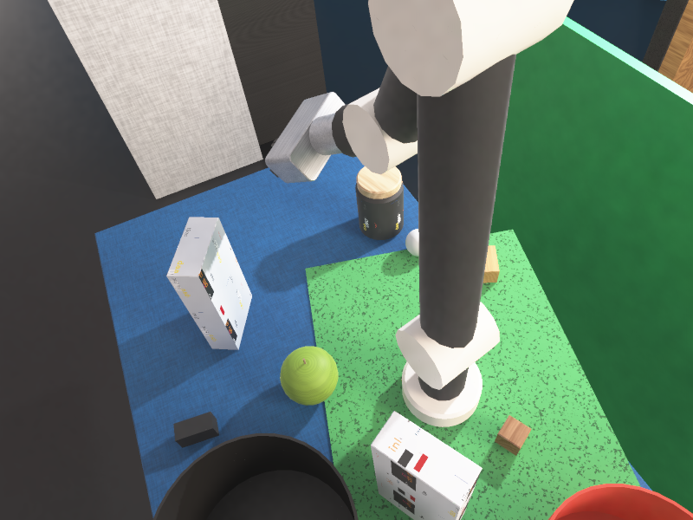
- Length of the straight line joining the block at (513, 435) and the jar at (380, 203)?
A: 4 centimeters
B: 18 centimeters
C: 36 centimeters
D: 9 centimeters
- C
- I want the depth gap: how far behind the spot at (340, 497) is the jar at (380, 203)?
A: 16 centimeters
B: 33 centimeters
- A
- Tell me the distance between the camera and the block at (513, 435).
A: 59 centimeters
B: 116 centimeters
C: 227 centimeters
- A
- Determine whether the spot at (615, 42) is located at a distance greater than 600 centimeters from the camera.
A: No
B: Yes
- A
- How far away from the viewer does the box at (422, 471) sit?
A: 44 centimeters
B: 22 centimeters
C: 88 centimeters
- A
